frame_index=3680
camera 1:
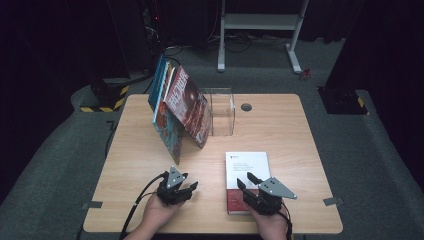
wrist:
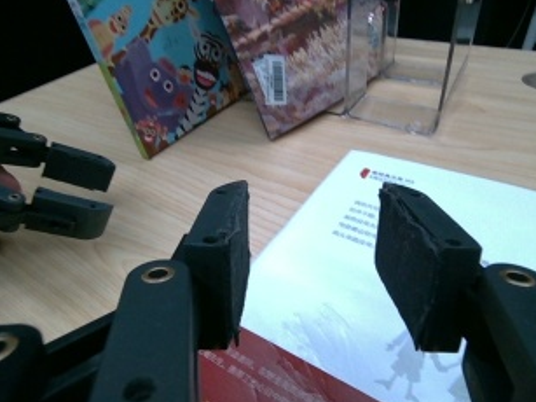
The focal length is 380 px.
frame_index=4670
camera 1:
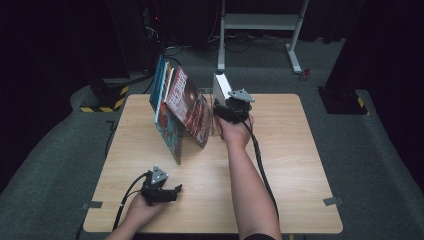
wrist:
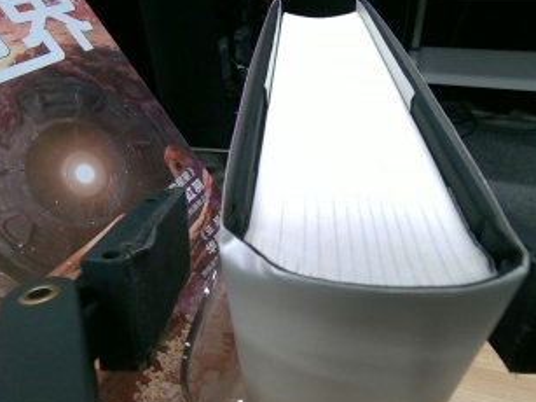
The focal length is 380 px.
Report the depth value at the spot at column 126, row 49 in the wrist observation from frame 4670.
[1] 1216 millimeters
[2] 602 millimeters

[1]

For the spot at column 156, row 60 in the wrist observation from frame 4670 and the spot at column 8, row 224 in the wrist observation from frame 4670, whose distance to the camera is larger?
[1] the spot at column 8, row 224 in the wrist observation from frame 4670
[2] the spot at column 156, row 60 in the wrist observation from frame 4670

[2]

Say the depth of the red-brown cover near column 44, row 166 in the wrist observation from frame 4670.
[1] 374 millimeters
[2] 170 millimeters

[2]

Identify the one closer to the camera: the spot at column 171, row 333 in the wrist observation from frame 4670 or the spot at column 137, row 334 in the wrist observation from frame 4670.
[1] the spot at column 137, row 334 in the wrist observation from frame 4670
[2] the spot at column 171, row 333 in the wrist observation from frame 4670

[1]

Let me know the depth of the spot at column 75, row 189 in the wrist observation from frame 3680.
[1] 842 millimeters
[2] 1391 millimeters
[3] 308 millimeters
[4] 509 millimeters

[3]

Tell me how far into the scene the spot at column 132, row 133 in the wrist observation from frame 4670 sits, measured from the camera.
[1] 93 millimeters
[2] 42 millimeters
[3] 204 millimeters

[3]

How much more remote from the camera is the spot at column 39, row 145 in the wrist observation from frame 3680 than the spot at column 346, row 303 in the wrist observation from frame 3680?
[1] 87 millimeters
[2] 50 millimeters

[1]

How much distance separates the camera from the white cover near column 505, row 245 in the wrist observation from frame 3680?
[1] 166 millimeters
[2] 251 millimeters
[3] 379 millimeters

[1]

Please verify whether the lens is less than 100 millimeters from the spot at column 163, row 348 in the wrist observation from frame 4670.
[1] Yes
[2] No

[2]

